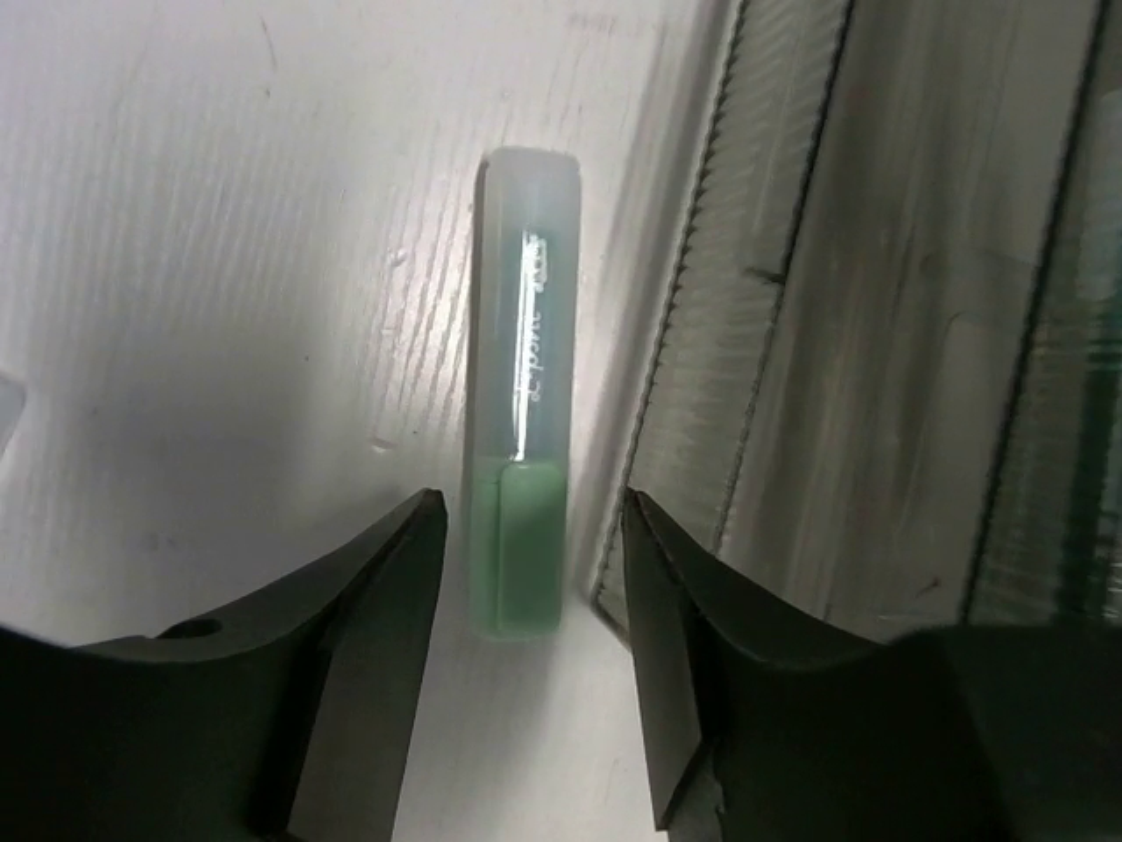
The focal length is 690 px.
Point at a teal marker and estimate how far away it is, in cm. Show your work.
Pixel: (523, 325)
Endpoints: (509, 638), (531, 149)
Apparent span = sqrt((531 - 509)**2 + (638 - 149)**2) = 489 px
Real span ~ 12.4 cm
Distance from the camera = focal length * real span / apparent span = 690 * 12.4 / 489 = 17.5 cm
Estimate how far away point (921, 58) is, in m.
0.202
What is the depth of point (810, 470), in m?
0.203
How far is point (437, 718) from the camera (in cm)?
17.6
